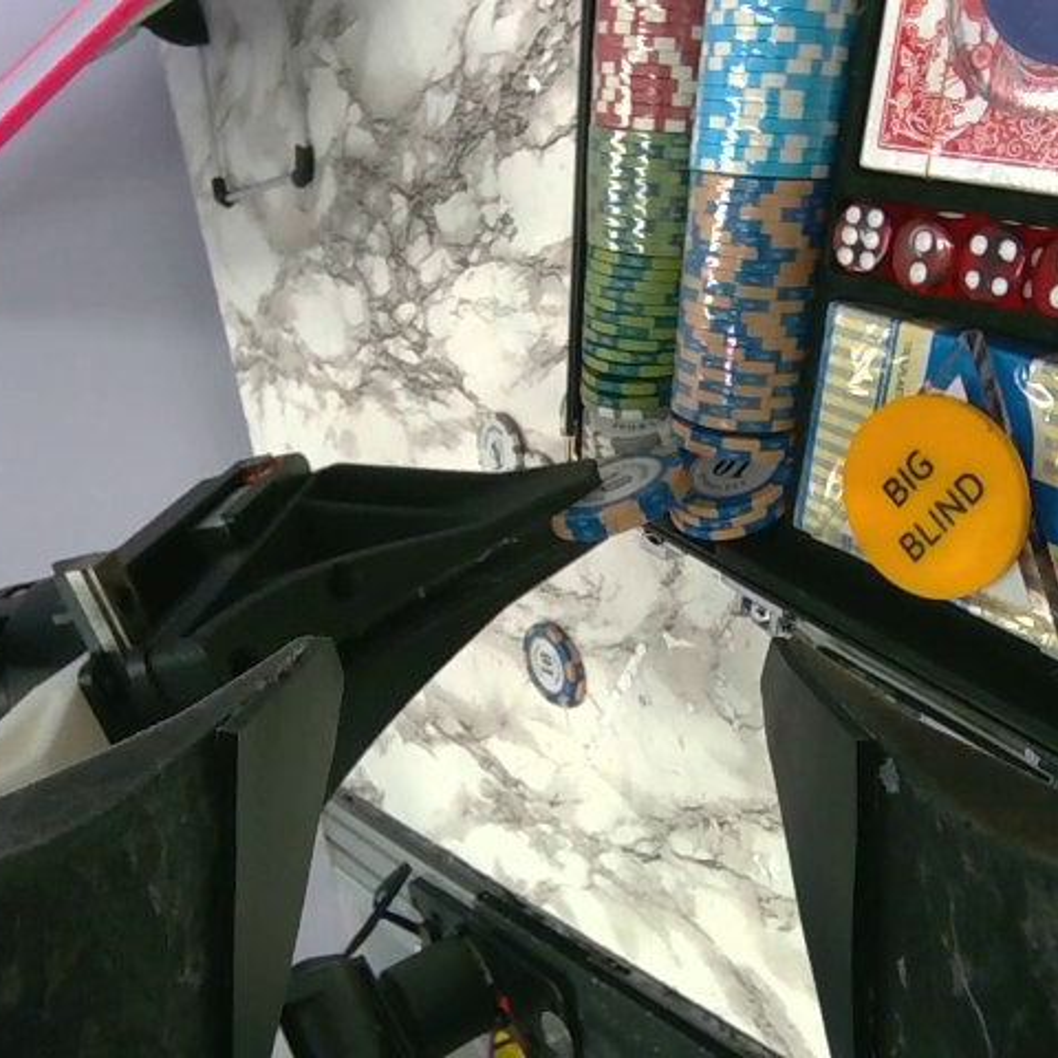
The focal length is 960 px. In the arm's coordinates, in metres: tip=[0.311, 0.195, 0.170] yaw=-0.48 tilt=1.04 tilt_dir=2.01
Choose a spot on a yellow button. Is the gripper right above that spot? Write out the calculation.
Yellow button: pixel (937, 490)
Spot straight below the gripper: (984, 519)
Error right in the image ≈ -0.012 m
Error up in the image ≈ 0.004 m
Image right, in the arm's axes = (cos(yaw), sin(yaw)) = (cos(-0.48), sin(-0.48)) = (0.887, -0.462)
Image up, in the arm's axes = (-sin(yaw), cos(yaw)) = (0.462, 0.887)
Move = error right × image right + error up × image up = -0.012 × (0.887, -0.462) + 0.004 × (0.462, 0.887) = (-0.009, 0.009) m
Target = tip + move = (0.311, 0.195) + (-0.009, 0.009) = (0.302, 0.204) m
Length of the move = √((-0.009)² + 0.009²) = 0.013 m
Lined up (within 0.02 m)? 0.013 < 0.02, so yes
